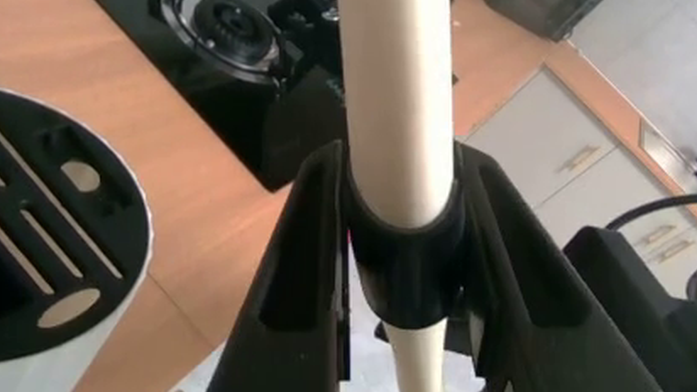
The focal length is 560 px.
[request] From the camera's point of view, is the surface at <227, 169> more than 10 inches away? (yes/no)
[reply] yes
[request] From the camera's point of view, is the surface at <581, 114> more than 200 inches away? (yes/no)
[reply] no
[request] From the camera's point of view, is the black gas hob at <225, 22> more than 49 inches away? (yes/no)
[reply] no
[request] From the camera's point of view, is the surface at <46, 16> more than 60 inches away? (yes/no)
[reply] no
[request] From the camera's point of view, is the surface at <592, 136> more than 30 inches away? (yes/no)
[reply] yes
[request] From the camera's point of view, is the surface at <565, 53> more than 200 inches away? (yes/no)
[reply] no
